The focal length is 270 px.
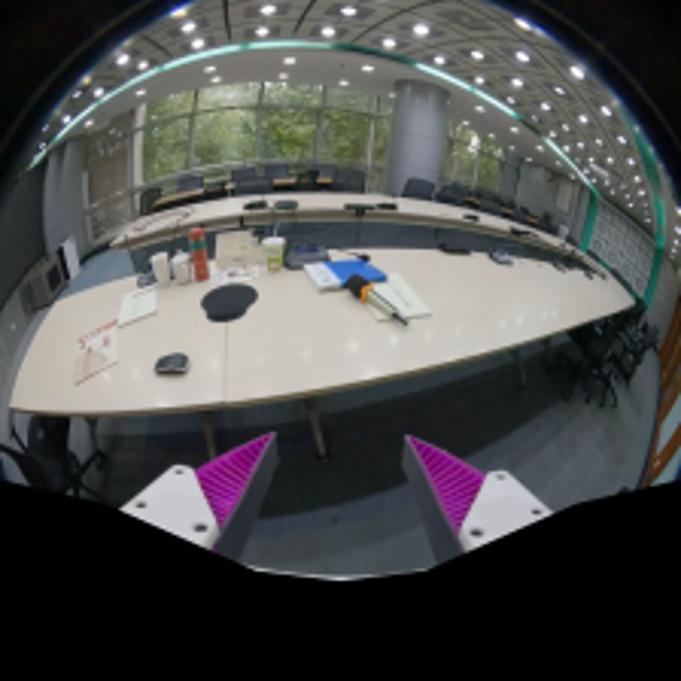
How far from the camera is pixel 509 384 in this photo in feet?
5.670

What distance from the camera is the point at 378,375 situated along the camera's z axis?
670 millimetres

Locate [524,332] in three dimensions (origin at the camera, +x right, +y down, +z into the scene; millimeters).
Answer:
(748, -28, 896)

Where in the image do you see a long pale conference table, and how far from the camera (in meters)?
[335,351], 0.724 meters

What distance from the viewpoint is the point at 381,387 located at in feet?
5.478

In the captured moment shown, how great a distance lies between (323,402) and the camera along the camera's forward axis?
1.554m

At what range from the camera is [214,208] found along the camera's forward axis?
6.890ft

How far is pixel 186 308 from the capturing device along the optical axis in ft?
2.709

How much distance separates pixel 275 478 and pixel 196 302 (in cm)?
88.7

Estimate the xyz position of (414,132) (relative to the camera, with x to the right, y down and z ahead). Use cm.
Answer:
(121.4, -340.2, 321.9)

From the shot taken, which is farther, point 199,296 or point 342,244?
point 342,244

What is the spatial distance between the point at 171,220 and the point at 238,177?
2.823 m

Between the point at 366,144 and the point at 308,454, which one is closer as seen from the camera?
the point at 308,454

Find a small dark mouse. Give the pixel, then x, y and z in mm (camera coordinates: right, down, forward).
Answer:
[171,363], at (-445, 62, 596)

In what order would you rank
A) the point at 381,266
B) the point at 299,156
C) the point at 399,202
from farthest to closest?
the point at 299,156 → the point at 399,202 → the point at 381,266

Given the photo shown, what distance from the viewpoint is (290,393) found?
60.2 cm

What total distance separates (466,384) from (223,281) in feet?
5.385

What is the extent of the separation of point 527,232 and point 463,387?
271.4 centimetres

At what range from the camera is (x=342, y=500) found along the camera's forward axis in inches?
42.77
